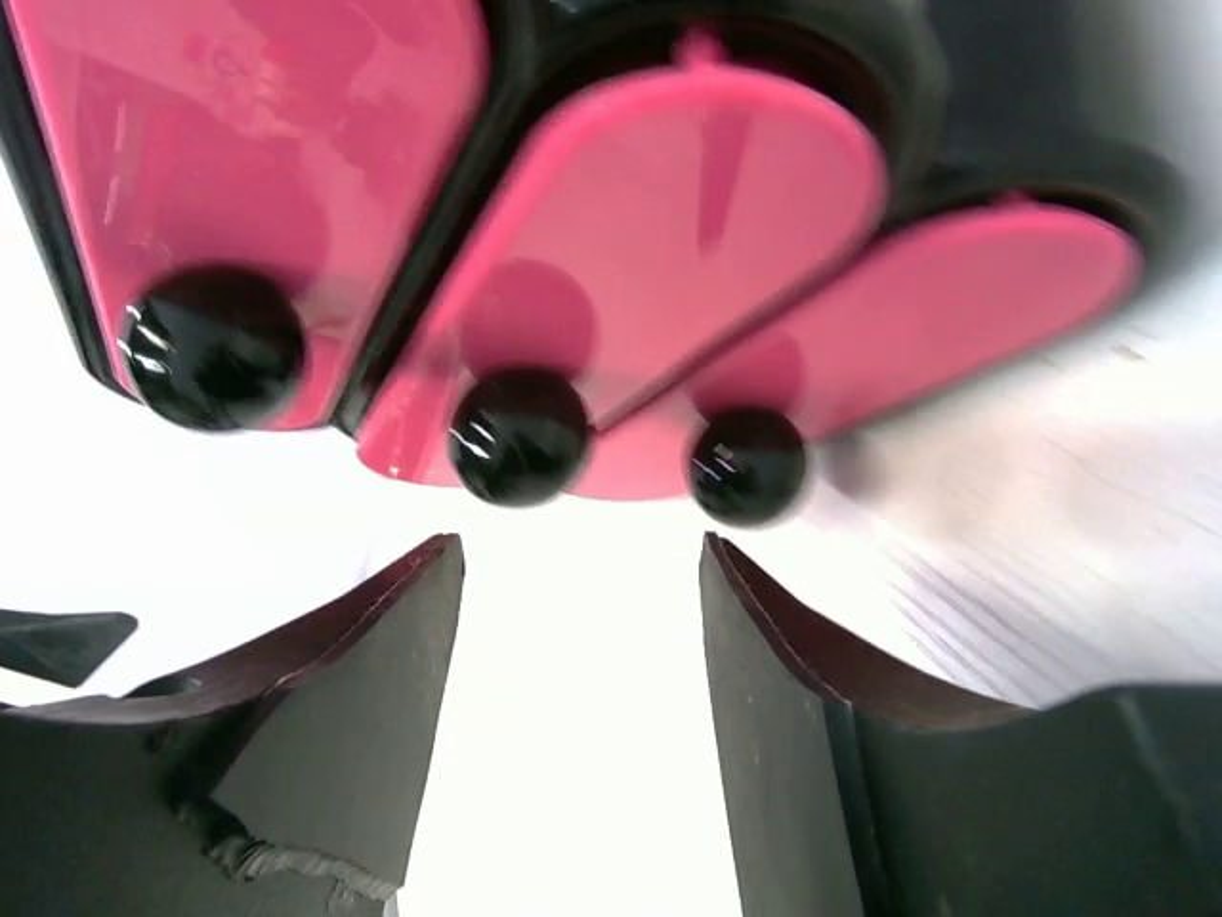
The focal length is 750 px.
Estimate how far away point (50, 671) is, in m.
0.404
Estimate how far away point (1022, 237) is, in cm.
11.4
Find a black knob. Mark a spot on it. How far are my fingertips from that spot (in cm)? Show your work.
Where the fingertips would meet: at (579, 553), depth ≈ 14.9 cm
Black knob: at (214, 342), depth ≈ 12.2 cm
Ahead = object depth - fingertip depth = 12.2 - 14.9 = -2.7 cm
Right of the fingertips ≈ -5.9 cm
Down from the fingertips ≈ -3.7 cm
Distance = √(ahead² + right² + down²) = √((-2.7)² + (-5.9)² + (-3.7)²) = 7.5 cm
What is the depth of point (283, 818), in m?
0.070
